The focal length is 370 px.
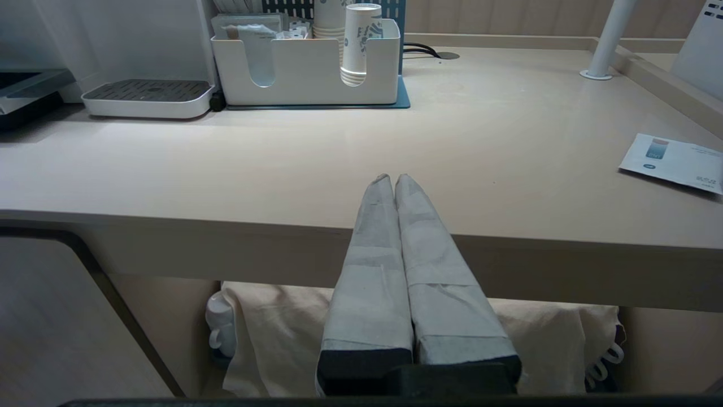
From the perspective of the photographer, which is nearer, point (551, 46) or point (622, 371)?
point (622, 371)

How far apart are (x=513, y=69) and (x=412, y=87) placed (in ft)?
0.781

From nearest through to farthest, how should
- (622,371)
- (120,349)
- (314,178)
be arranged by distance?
(314,178)
(120,349)
(622,371)

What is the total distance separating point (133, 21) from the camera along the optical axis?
548 millimetres

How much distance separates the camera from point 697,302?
378mm

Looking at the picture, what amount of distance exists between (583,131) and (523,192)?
0.661 ft

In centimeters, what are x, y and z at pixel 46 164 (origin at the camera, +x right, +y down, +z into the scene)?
(-38.9, -5.5, 45.0)

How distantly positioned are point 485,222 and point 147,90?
21.28 inches

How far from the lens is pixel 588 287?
37.5 centimetres

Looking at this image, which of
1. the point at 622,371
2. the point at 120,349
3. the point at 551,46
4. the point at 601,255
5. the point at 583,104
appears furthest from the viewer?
the point at 551,46

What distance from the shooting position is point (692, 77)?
23.23 inches

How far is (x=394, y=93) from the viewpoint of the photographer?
571mm

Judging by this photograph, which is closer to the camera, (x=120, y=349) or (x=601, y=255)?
(x=601, y=255)

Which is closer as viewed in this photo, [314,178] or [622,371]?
[314,178]

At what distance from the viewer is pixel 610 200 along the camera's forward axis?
1.269ft

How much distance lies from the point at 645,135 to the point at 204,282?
0.738 m

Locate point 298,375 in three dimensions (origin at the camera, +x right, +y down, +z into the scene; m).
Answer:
(-0.120, 0.313, 0.691)

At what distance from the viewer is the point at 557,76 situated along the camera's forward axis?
70.3 cm

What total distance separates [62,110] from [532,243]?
699 millimetres

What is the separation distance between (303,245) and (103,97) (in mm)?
425

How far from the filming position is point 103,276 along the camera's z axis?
44.4 centimetres

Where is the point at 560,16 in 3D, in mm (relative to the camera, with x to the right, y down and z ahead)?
(452, -437, 828)

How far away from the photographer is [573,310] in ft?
1.979
